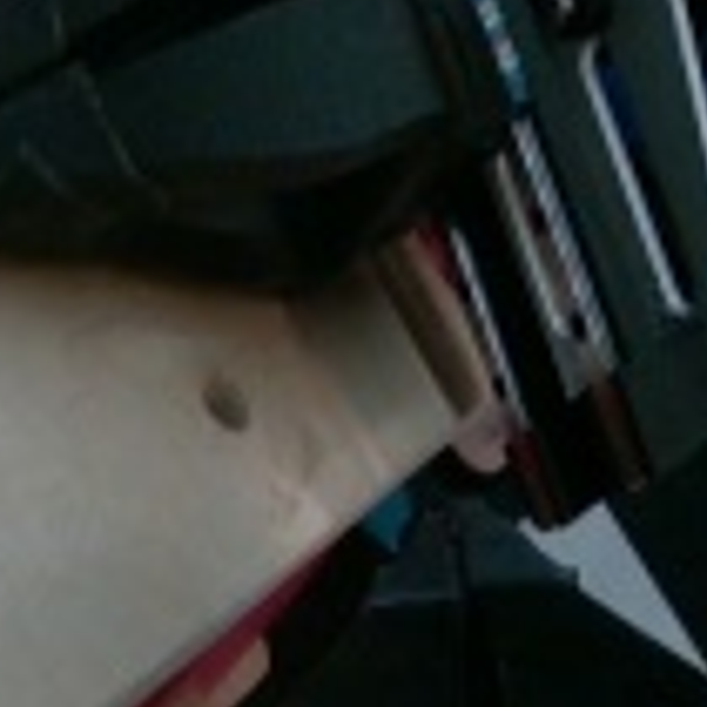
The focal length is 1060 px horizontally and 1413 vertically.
Q: For the surface at (30, 542) and the surface at (548, 171), whose distance to the camera is larger?
A: The surface at (548, 171) is further.
Q: The surface at (474, 138) is how far from the surface at (37, 568)? Use centimeters.
A: About 7.9 cm apart.
Q: Please determine whether the surface at (37, 568) is closer to the camera than the surface at (212, 515). Return a boolean.
A: true
Q: From the camera, how far is the surface at (171, 467)? Use centimeters.
A: I'd estimate 16.0 cm.
Q: Camera distance of the surface at (124, 84)? Use centimeters.
A: Estimated at 14.7 cm.
Q: What's the camera depth reading for the surface at (474, 138)? Use centimeters.
A: Close to 16.3 cm.
Q: Estimate, in the real 3D scene, the distance from the surface at (171, 467) to the surface at (548, 171). Use centimeters.
A: Best guess: 6.9 cm.
